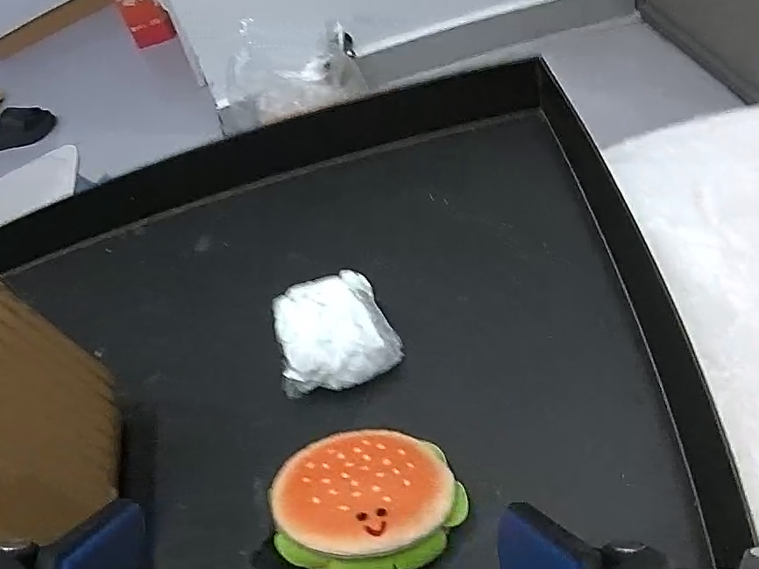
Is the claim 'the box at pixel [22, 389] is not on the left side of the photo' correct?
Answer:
No
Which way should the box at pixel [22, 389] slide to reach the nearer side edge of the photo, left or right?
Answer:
Left
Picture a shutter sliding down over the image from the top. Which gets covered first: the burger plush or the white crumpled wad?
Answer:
The white crumpled wad
